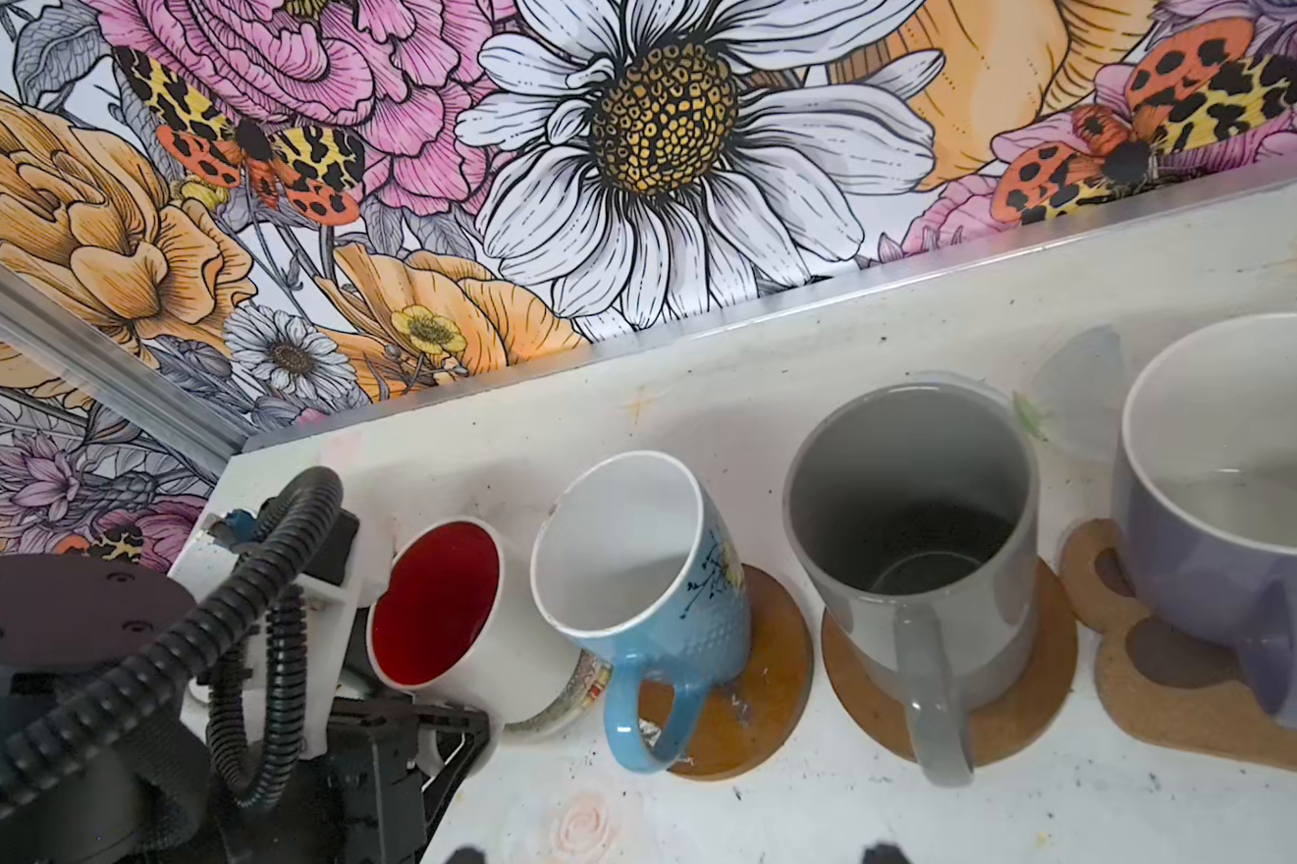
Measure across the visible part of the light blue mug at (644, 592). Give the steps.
True size ≈ 11.4 cm
Edge pixels: (583, 474), (703, 706)
Size in the image = √((703 - 583)² + (706 - 474)²) = 261 px
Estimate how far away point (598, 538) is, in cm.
31.4
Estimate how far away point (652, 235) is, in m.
0.482
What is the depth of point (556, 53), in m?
0.387
